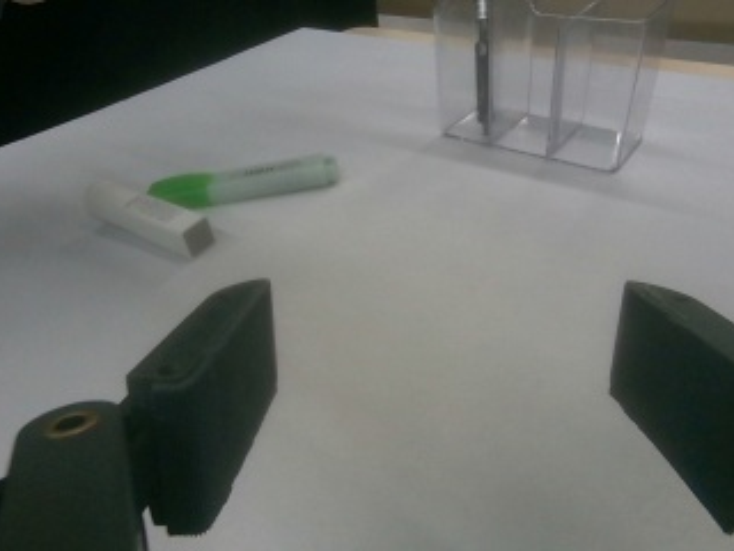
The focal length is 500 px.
depth at the organizer at (x=588, y=95) - 273mm
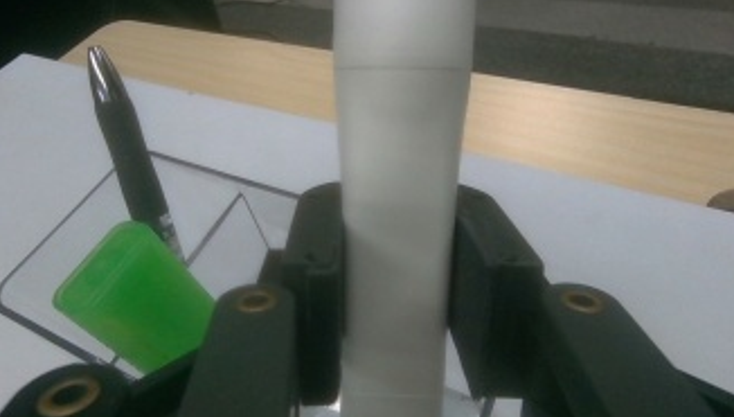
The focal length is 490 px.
depth at the green-capped marker at (x=136, y=294) - 105mm
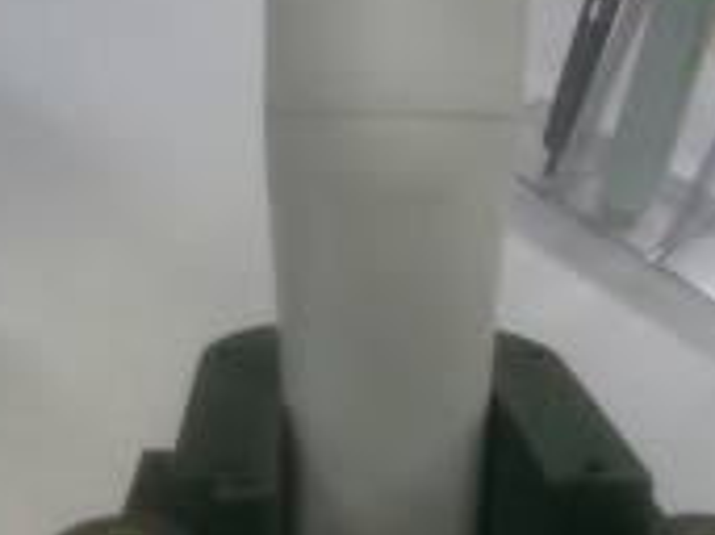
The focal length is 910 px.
depth at point (x=462, y=123) - 77mm
